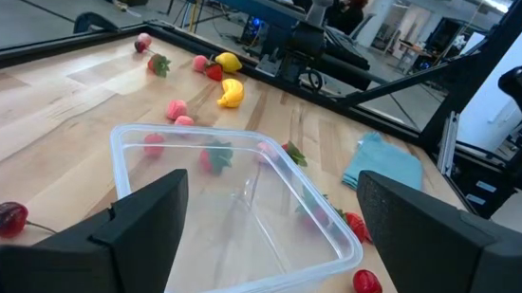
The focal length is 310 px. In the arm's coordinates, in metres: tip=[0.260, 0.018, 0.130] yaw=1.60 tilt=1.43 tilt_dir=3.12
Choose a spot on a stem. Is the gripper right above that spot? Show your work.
Stem: at (31, 224)
Going straight down, the gripper lands: below the picture
Gap right in the picture ≈ -0.133 m
Gap up in the picture ≈ 0.089 m
Picture right, in the arm's axes = (cos(yaw), sin(yaw)) = (cos(1.60), sin(1.60)) = (-0.029, 1.000)
Picture up, in the arm's axes = (-sin(yaw), cos(yaw)) = (-1.000, -0.029)
Move = gap right × picture right + gap up × picture up = -0.133 × (-0.029, 1.000) + 0.089 × (-1.000, -0.029) = (-0.085, -0.136) m
New position = tip + move = (0.260, 0.018) + (-0.085, -0.136) = (0.175, -0.118) m
Length of the move = √((-0.085)² + (-0.136)²) = 0.160 m
Lined up (within 0.02 m)? 0.160 ≥ 0.02, so no
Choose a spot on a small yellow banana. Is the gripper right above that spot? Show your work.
Small yellow banana: at (232, 98)
Going straight down, the gripper lands: below the picture
Gap right in the picture ≈ 0.013 m
Gap up in the picture ≈ 0.421 m
Picture right, in the arm's axes = (cos(yaw), sin(yaw)) = (cos(1.60), sin(1.60)) = (-0.029, 1.000)
Picture up, in the arm's axes = (-sin(yaw), cos(yaw)) = (-1.000, -0.029)
Move = gap right × picture right + gap up × picture up = 0.013 × (-0.029, 1.000) + 0.421 × (-1.000, -0.029) = (-0.421, 0.001) m
New position = tip + move = (0.260, 0.018) + (-0.421, 0.001) = (-0.161, 0.019) m
Length of the move = √((-0.421)² + 0.001²) = 0.421 m
Lined up (within 0.02 m)? 0.421 ≥ 0.02, so no
